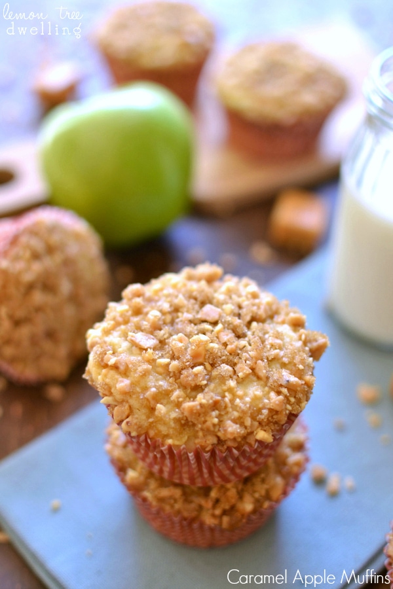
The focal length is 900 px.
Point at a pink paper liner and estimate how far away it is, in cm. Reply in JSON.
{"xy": [203, 461], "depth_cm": 30.1}
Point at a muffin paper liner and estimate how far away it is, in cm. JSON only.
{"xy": [200, 528], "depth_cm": 32.5}
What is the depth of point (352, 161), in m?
0.390
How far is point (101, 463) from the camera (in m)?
0.367
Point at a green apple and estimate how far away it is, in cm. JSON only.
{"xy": [121, 160], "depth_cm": 43.8}
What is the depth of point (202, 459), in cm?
30.0
